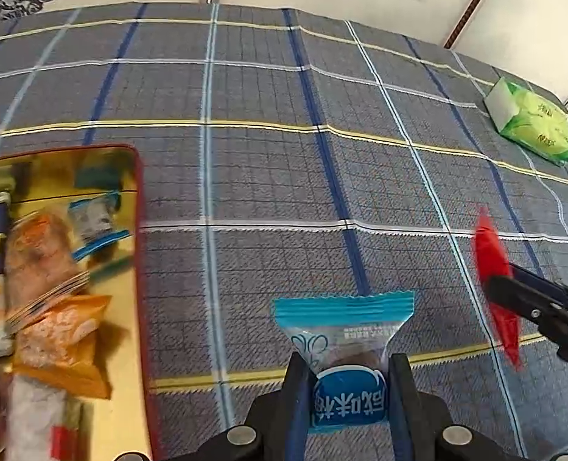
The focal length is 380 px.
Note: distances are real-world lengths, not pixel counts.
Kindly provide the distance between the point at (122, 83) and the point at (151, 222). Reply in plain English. As the crow flies, the point at (122, 83) to the point at (151, 222) is 180 millimeters.
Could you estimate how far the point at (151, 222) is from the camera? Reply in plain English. Seen from the camera, the point at (151, 222) lies at a depth of 257 millimeters.
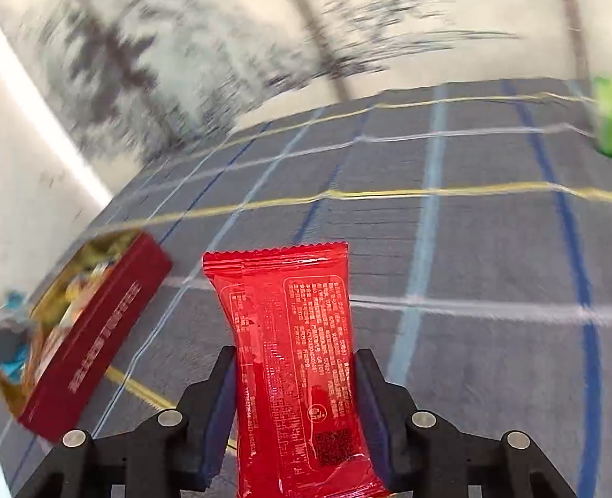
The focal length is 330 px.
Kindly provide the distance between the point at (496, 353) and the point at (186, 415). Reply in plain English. As the crow flies, the point at (496, 353) to the point at (186, 415) is 127 millimeters.
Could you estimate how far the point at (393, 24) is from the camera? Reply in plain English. Seen from the camera, the point at (393, 24) lies at a depth of 483 millimeters.
